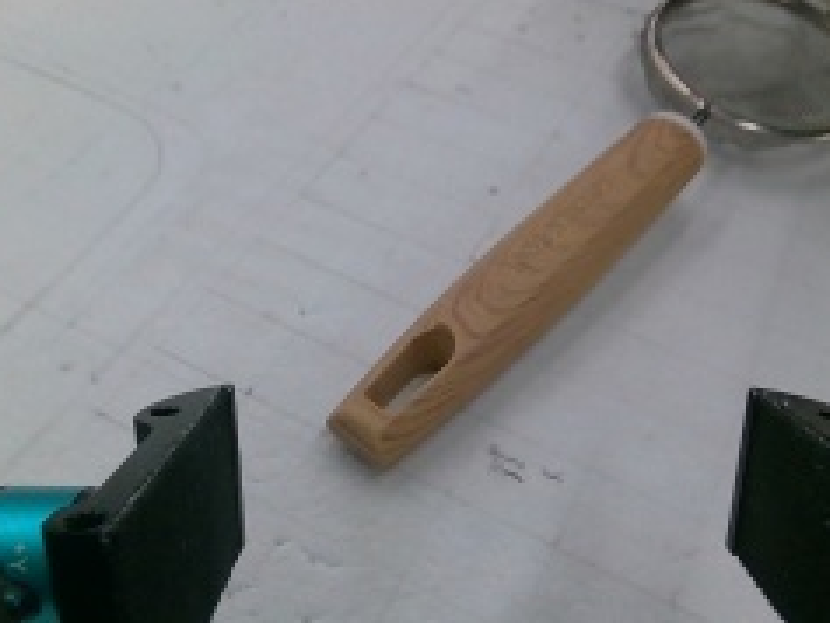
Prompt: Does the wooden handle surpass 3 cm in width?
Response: Nope

